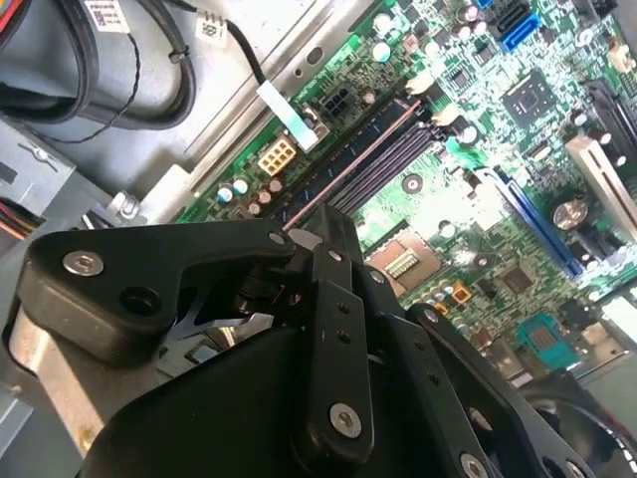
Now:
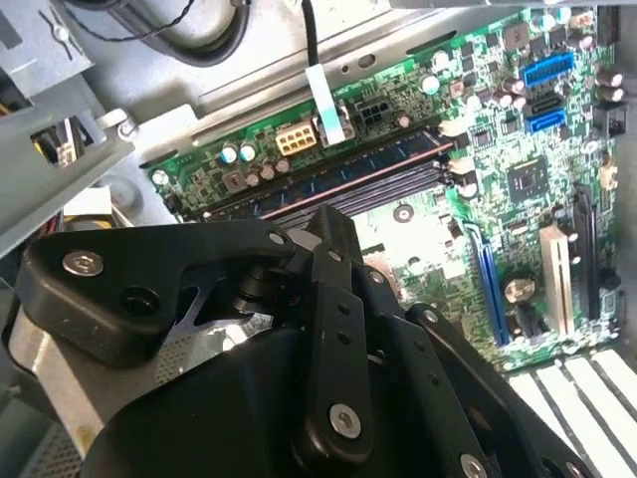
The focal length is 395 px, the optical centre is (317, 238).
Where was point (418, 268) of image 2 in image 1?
[450, 230]
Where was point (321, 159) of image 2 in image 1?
[310, 165]
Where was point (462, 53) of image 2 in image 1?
[401, 6]
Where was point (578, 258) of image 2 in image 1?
[623, 158]
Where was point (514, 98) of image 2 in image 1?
[472, 26]
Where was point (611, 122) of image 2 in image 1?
[596, 2]
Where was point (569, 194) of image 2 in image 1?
[584, 95]
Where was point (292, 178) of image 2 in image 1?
[290, 192]
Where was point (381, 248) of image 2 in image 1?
[405, 225]
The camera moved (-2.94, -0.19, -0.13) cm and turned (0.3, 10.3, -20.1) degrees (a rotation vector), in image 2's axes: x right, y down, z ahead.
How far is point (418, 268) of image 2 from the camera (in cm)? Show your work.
Match in image 1: (450, 230)
Lens distortion: small
With the camera's turn undone = (450, 230) rotated by (-0.3, -10.3, 20.1) degrees = (371, 265)
Shift in x = 371 − 418 = -47 px
Pixels from centre = 371 − 317 = 54 px
Depth = (focal length × move right − pixels from centre × move ahead) / shift = (395 × (-2.94) − 54 × (-0.13)) / (-47) = (-1161.3 − (-7.02)) / (-47) = -1154.28 / (-47) = 24.6 cm
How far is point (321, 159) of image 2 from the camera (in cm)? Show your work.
Match in image 1: (310, 165)
Lens distortion: small
With the camera's turn undone = (310, 165) rotated by (-0.3, -10.3, 20.1) degrees = (265, 156)
Shift in x = 265 − 321 = -56 px
Pixels from centre = 265 − 317 = -52 px
Depth = (focal length × move right − pixels from centre × move ahead) / shift = (395 × (-2.94) − (-52) × (-0.13)) / (-56) = (-1161.3 − 6.76) / (-56) = -1168.06 / (-56) = 20.9 cm
